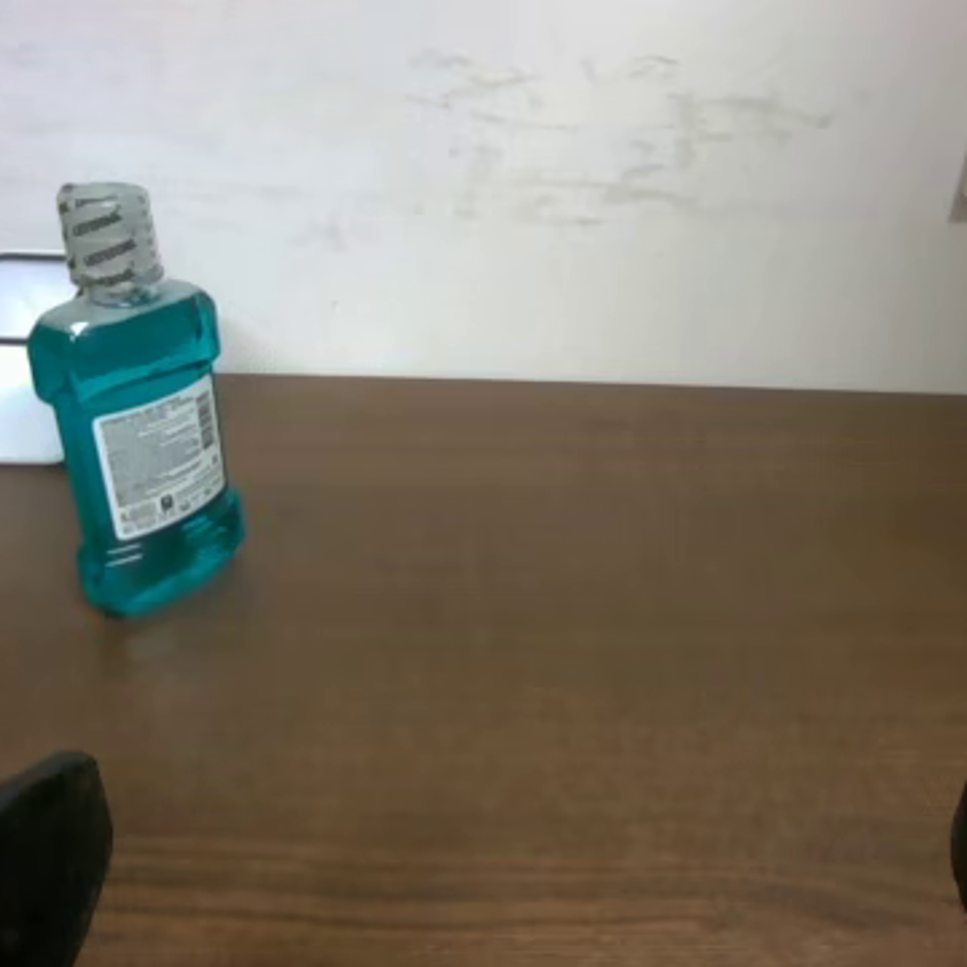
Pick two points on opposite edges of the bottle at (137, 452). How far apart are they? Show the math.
Real size: about 17.6 cm
Edge pixels: (102, 184), (158, 605)
Size in the image = sqrt((158 - 102)^2 + (605 - 184)^2) = 425 px
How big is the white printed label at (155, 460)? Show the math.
Real size: about 5.1 cm
Edge pixels: (102, 473), (220, 446)
Size in the image = sqrt((220 - 102)^2 + (473 - 446)^2) = 121 px
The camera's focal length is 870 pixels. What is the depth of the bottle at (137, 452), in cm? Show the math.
Depth = focal length * real size / size in the image = 870 * 17.6 / 425 = 36.0 cm
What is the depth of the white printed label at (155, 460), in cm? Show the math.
Depth = focal length * real size / size in the image = 870 * 5.1 / 121 = 36.7 cm
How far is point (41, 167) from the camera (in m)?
0.552
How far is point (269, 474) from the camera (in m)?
0.497
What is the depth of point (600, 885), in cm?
28.0
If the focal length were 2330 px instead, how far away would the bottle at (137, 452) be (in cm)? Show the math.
Depth = focal length * real size / size in the image = 2330 * 17.6 / 425 = 96.5 cm
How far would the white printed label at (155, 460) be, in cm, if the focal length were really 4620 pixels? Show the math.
Depth = focal length * real size / size in the image = 4620 * 5.1 / 121 = 194.7 cm
